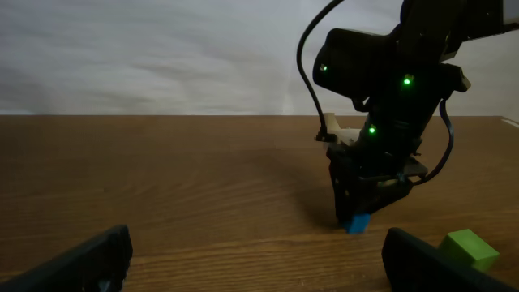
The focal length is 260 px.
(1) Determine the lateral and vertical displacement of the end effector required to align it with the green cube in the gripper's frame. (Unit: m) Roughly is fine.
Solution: Right: 0.14 m, then down: 0.07 m.
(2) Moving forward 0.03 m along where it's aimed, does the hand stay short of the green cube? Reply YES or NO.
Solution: YES.
